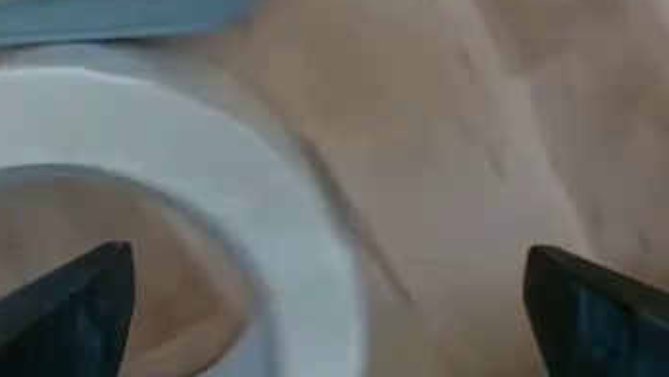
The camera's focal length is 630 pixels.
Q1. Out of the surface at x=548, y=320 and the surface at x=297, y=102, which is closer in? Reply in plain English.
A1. Looks like the surface at x=548, y=320.

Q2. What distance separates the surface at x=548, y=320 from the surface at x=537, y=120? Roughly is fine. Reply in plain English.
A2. Straight line: 7 cm.

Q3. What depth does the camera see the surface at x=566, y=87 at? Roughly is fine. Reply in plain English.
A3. Looks like 15 cm.

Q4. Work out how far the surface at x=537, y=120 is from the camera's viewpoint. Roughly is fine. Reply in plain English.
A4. It's 15 cm away.

